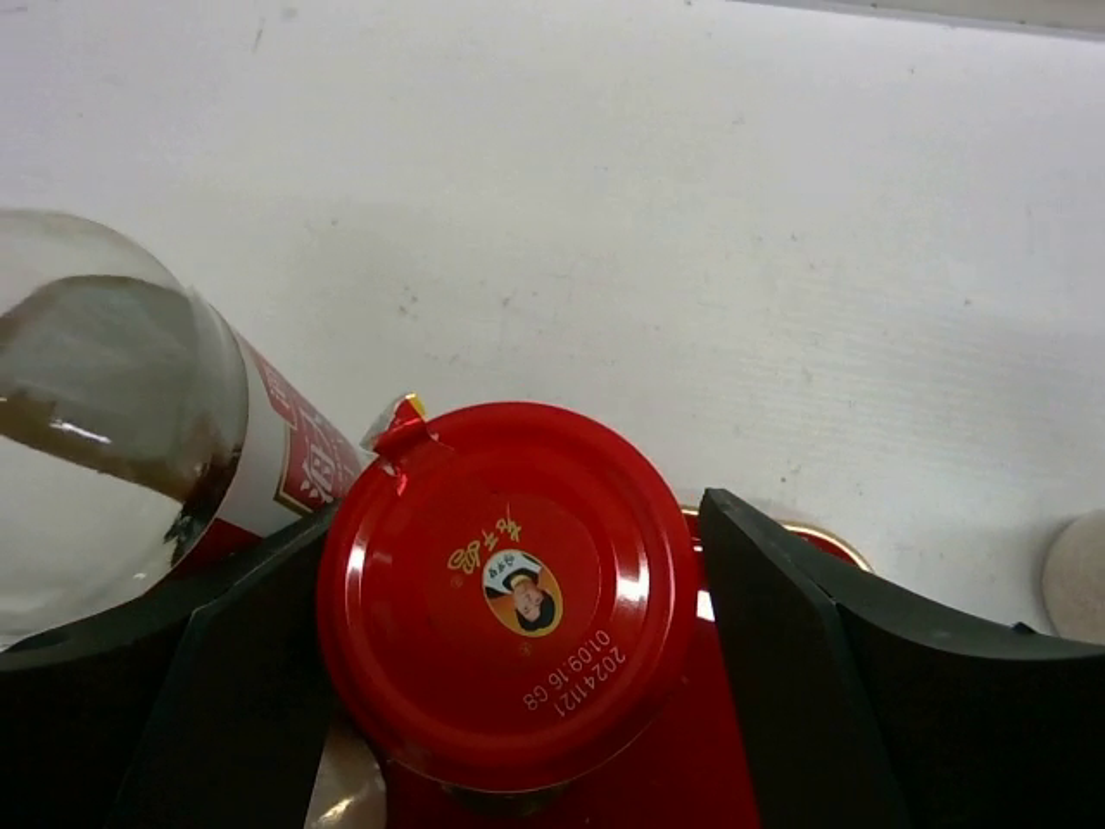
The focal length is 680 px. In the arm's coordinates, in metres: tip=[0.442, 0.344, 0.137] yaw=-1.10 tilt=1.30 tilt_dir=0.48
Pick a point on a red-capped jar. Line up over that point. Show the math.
Red-capped jar: pixel (508, 579)
Spot straight below the gripper: (532, 508)
Error right in the image ≈ -0.001 m
Error up in the image ≈ -0.023 m
Image right, in the arm's axes = (cos(yaw), sin(yaw)) = (cos(-1.10), sin(-1.10)) = (0.454, -0.891)
Image up, in the arm's axes = (-sin(yaw), cos(yaw)) = (0.891, 0.454)
Move = error right × image right + error up × image up = -0.001 × (0.454, -0.891) + (-0.023) × (0.891, 0.454) = (-0.021, -0.010) m
Target = tip + move = (0.442, 0.344) + (-0.021, -0.010) = (0.421, 0.334) m
Distance to move = √((-0.021)² + (-0.010)²) = 0.023 m
Lined up already (within 0.02 m)? 0.023 ≥ 0.02, so no
